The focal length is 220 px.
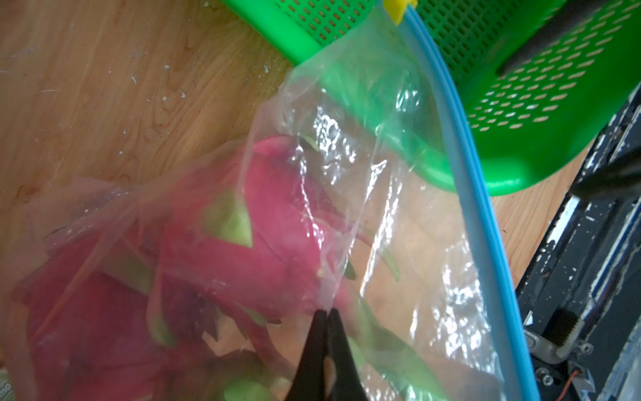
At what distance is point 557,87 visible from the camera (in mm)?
145

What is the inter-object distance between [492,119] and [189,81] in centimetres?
25.9

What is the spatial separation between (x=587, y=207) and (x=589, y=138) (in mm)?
156

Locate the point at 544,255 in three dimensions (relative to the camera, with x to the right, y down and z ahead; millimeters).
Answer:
(216, 57, 220)

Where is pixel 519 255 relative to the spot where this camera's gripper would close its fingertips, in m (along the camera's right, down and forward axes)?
(0.190, 0.006, 0.123)

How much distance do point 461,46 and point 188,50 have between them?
0.819 feet

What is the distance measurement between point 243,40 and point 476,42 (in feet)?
0.695

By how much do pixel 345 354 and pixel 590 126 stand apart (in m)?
0.166

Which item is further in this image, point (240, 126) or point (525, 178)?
point (240, 126)

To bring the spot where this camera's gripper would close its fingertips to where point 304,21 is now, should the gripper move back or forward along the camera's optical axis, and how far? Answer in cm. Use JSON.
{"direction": "forward", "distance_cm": 10.7}

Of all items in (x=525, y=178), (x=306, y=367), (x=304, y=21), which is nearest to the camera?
(x=306, y=367)

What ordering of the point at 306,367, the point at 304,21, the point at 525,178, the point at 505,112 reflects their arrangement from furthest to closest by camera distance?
the point at 304,21 > the point at 505,112 > the point at 525,178 > the point at 306,367

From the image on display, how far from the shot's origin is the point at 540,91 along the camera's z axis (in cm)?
15.4

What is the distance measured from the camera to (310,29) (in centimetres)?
20.2

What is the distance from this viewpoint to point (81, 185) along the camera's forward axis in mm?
213

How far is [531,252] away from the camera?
0.716 ft

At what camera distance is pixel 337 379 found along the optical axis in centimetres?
6.2

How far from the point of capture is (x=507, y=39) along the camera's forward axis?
199mm

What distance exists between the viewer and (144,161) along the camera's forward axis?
0.212m

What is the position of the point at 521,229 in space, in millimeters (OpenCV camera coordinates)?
(191, 33, 218)

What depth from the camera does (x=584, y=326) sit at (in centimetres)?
22.0

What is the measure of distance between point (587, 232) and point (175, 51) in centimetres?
42.4

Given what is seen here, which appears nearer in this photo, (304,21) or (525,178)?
(525,178)

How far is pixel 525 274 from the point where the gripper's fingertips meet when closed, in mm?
236

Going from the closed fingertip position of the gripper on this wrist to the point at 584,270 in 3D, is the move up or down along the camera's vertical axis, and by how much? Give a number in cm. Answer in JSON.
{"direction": "down", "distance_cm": 2.1}

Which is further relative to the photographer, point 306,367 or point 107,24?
point 107,24

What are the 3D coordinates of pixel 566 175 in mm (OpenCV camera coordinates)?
(231, -16, 214)
